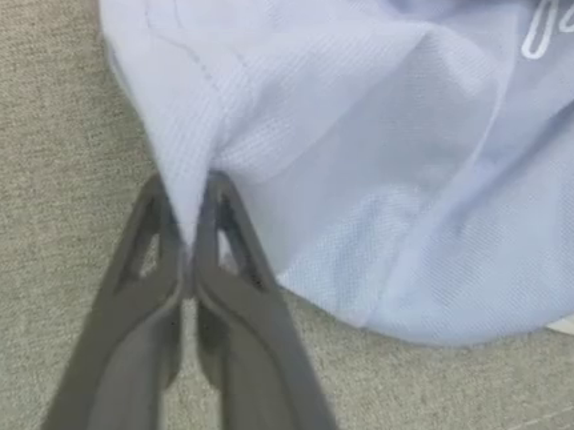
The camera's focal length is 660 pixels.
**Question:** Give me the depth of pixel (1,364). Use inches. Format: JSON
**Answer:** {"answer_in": 6.7}

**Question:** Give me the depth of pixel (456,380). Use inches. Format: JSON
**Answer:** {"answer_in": 8.5}

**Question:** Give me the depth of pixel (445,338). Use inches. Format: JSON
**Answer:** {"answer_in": 8.0}

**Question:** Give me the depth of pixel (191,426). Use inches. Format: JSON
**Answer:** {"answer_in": 7.4}

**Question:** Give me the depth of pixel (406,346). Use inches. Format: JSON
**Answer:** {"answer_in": 8.2}

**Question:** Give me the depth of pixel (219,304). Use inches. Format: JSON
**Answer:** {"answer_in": 3.2}

